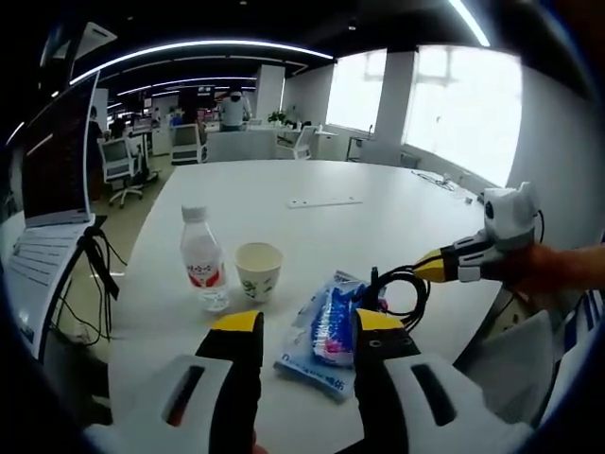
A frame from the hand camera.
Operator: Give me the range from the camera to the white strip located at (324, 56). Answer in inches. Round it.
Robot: About 138 inches.
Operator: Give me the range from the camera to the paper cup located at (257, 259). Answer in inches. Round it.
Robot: About 12 inches.
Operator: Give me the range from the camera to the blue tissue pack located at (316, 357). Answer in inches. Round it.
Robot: About 9 inches.
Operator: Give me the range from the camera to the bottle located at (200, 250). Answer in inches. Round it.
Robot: About 8 inches.
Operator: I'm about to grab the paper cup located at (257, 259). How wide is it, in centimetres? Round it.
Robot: It measures about 6 centimetres.
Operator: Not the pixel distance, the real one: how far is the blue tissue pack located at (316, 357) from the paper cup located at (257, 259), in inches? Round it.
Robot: About 7 inches, straight-line.
